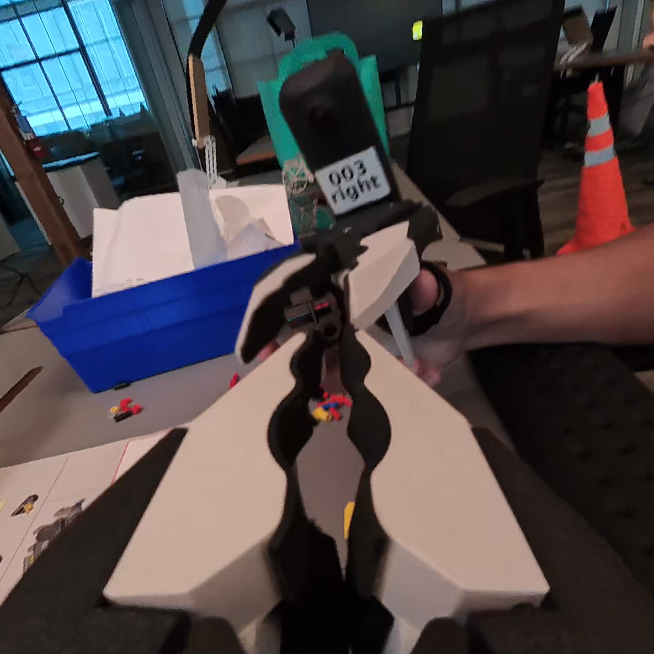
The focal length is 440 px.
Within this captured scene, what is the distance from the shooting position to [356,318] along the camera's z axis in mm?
158

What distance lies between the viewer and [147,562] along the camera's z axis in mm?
64

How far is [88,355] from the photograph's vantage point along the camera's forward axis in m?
0.46

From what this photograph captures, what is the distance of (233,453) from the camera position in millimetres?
87

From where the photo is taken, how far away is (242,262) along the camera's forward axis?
1.481 ft

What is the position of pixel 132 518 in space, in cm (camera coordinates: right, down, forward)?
(-3.3, 3.3, 7.2)

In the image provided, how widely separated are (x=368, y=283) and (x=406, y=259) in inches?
1.15

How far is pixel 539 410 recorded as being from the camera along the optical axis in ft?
0.95

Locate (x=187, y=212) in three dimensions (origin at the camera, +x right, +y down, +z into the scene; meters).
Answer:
(-0.121, -0.097, 0.406)

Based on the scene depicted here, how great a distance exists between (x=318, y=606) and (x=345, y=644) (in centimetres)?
2.2

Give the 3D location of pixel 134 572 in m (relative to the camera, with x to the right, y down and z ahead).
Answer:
(-0.029, 0.037, 0.063)

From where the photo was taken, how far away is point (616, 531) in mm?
202

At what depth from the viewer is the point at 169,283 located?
444 mm

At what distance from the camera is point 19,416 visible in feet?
1.55
